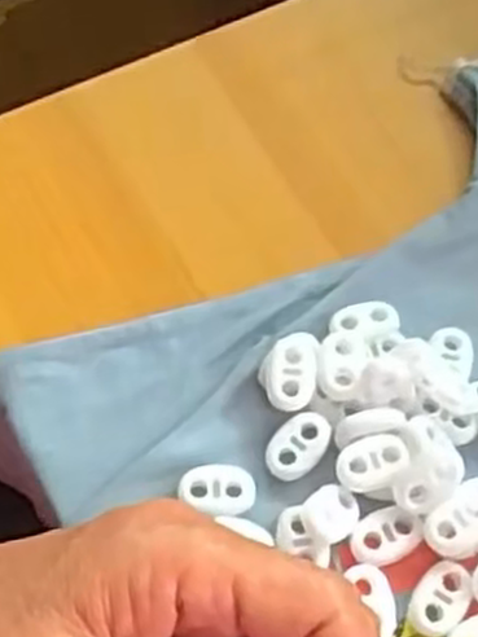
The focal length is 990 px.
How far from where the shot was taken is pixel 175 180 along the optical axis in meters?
0.37

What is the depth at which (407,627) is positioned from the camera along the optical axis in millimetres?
275

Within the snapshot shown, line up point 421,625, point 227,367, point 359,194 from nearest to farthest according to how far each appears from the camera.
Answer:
point 421,625
point 227,367
point 359,194

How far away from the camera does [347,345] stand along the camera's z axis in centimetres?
30.7

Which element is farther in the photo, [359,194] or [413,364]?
[359,194]

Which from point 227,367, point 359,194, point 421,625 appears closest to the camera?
point 421,625

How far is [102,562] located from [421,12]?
0.834 feet

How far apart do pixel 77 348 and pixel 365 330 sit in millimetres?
92

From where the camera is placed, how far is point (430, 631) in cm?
27.4

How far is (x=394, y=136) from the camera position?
36.5cm

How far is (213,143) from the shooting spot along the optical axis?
376 mm

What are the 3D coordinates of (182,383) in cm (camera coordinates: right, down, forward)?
(-1.8, 2.1, 31.2)

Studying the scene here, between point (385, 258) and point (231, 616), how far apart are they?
0.490 feet

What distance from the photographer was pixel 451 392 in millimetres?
300

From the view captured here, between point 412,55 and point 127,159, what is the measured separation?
11.3 cm

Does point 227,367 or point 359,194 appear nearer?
point 227,367

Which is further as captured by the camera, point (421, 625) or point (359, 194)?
point (359, 194)

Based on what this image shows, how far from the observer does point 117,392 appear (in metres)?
0.31

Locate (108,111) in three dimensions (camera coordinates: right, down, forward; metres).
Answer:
(-0.048, -0.075, 0.371)

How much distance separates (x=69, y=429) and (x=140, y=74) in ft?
0.47

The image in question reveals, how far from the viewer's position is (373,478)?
28.7 cm

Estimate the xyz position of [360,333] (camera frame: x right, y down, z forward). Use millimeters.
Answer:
(39, 5, 311)

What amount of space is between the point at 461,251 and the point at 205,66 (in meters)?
0.12
